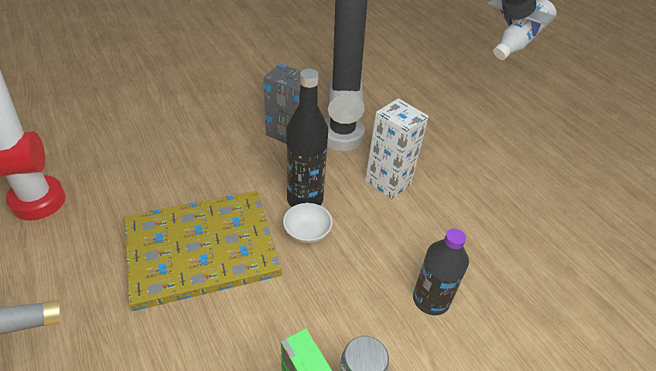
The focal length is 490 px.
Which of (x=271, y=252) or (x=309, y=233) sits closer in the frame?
(x=271, y=252)

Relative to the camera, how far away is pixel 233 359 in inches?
30.11

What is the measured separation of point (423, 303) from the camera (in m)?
0.827

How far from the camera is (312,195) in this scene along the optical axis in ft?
3.142

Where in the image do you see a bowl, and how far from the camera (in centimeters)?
[307,222], 96.2 centimeters

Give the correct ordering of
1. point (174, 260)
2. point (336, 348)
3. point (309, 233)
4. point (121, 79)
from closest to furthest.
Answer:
point (336, 348), point (174, 260), point (309, 233), point (121, 79)

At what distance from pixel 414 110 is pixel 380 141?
0.291 feet

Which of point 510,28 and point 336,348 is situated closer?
point 336,348

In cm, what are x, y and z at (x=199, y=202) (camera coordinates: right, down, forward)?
(-25.3, 3.3, 96.0)

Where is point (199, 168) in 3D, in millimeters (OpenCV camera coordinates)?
(-280, -36, 1057)

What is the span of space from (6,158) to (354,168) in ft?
2.170

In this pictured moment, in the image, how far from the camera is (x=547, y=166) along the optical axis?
44.36 inches

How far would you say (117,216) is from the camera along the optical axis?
95.1 centimetres

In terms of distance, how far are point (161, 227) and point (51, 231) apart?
0.688ft

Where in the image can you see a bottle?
(306, 145)

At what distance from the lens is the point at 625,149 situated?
1.187 metres

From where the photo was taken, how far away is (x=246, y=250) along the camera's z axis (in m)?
0.885

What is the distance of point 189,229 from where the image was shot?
2.986ft

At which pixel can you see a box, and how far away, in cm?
(197, 250), 87.9 cm

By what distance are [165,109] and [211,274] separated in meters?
0.528
